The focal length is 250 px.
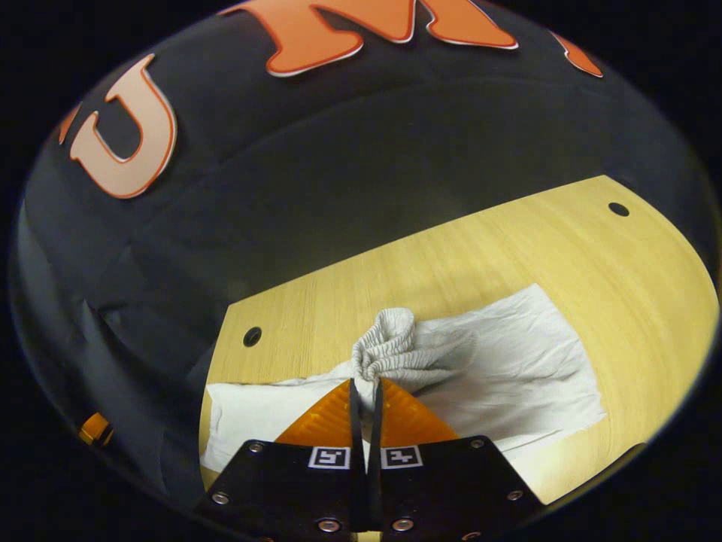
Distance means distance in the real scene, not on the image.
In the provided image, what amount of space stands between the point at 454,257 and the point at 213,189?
18.67 inches

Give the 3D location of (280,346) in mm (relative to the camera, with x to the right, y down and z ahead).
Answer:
(-165, 176, 455)

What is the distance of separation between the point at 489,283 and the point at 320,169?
0.358m

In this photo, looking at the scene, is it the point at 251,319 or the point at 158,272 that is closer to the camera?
the point at 158,272

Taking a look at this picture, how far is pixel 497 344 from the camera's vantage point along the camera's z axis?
0.270m

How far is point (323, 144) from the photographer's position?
1.068ft

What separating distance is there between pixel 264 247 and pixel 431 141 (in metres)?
0.380

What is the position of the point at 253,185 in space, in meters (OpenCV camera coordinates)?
(-0.181, -0.163, 0.352)

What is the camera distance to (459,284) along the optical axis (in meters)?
0.401

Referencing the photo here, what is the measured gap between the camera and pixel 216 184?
33.4 centimetres

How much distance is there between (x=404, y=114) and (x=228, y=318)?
0.674 metres

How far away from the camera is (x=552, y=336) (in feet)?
0.789

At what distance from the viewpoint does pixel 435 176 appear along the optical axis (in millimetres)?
391

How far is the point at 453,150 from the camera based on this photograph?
35.5 centimetres

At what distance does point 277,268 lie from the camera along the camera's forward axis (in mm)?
495

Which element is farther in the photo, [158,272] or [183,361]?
[183,361]

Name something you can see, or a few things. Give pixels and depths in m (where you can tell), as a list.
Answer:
- black cloth wall (329, 150): 0.335 m
- wooden table (480, 249): 0.443 m
- trousers (518, 369): 0.232 m
- ribbed waist (389, 351)
